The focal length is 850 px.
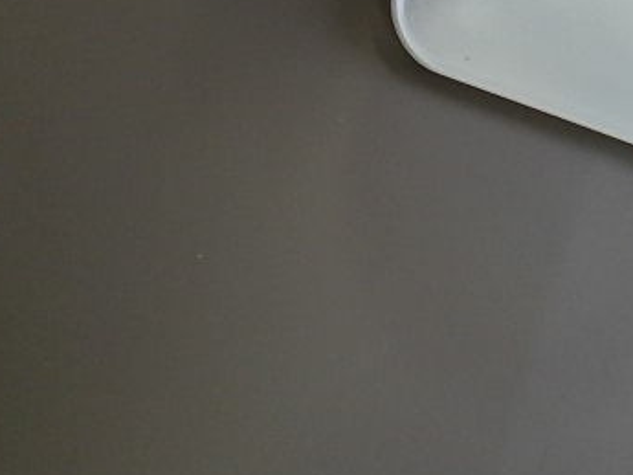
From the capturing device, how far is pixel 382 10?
414mm

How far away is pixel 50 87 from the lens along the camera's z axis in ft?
1.263

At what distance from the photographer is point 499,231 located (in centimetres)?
44.2

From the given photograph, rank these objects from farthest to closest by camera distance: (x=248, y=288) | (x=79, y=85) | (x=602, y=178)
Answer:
(x=602, y=178)
(x=248, y=288)
(x=79, y=85)

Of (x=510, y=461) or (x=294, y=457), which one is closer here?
(x=294, y=457)

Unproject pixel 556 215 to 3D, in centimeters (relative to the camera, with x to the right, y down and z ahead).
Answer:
(12.9, -1.1, 44.9)

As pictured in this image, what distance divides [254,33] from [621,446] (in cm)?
30.1

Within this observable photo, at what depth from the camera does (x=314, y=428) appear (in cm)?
43.1

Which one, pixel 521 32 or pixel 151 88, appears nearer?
pixel 151 88

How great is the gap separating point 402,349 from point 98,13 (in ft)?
0.709

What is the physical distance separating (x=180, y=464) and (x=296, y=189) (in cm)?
13.9

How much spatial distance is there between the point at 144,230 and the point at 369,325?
11.9 cm

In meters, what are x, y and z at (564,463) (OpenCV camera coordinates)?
(0.135, 0.124, 0.466)

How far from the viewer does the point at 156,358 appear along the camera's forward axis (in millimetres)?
410

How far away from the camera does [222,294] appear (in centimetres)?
41.3

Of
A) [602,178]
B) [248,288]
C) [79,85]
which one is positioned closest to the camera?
[79,85]

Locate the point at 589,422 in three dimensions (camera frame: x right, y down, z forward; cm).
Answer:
(15.1, 10.3, 46.7)

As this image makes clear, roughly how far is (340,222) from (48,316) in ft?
0.451

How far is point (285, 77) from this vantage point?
407mm

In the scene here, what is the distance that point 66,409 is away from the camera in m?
0.403

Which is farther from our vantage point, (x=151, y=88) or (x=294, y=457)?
(x=294, y=457)

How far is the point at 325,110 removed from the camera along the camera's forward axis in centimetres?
41.4
